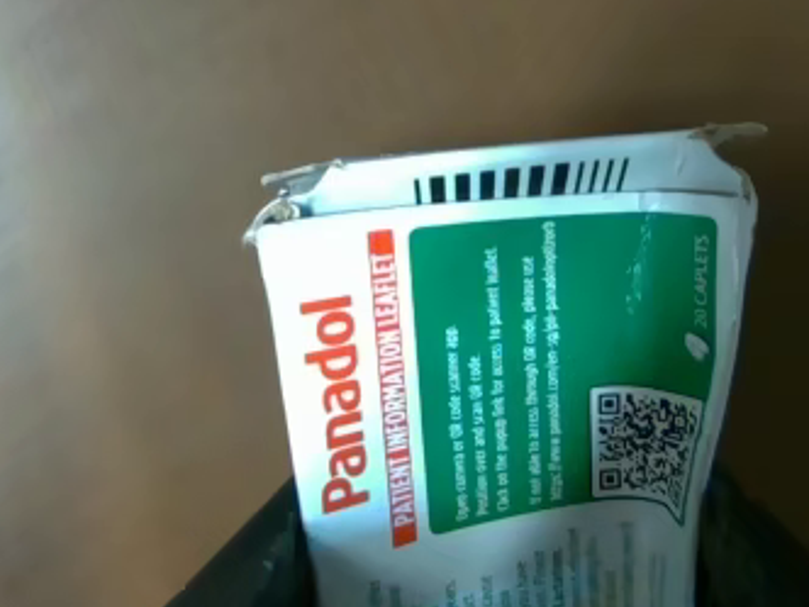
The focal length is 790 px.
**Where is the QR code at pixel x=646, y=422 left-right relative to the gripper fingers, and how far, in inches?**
0.6in right

